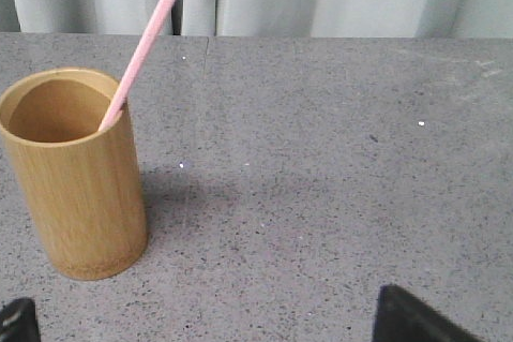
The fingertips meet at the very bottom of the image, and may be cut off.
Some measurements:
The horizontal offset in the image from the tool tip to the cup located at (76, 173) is 7.8 cm to the left.
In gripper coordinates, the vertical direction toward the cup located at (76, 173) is down.
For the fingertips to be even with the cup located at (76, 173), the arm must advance 19.0 cm.
